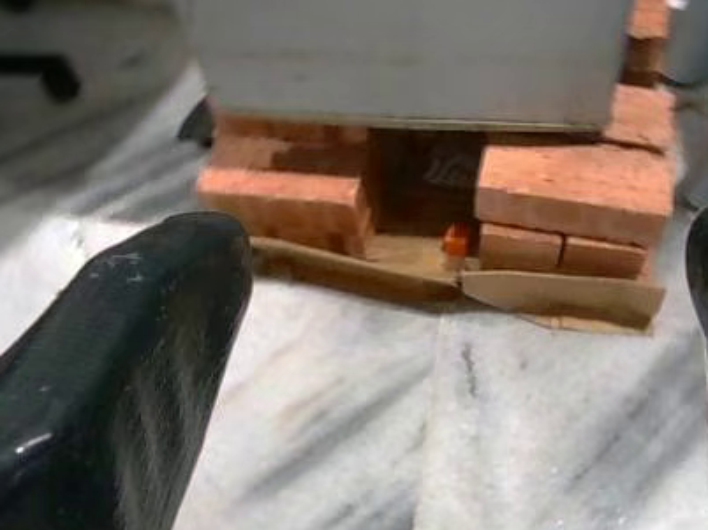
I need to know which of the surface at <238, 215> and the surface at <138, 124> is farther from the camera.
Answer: surface at <138, 124>
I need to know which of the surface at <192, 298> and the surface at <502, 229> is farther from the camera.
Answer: surface at <502, 229>
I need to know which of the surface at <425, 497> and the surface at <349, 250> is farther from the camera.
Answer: surface at <349, 250>
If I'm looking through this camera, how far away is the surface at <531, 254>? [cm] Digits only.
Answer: 80.9
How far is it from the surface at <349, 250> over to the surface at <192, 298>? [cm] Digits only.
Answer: 85.5
